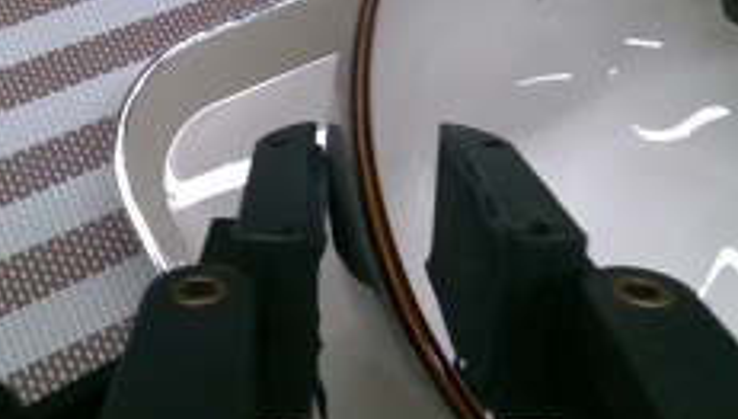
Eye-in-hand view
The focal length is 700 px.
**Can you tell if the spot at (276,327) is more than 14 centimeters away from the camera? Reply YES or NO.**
NO

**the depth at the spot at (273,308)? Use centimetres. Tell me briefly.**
7.5 centimeters or so.

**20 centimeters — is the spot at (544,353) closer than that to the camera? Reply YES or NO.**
YES

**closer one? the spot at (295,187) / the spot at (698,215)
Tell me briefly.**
Should be the spot at (295,187).

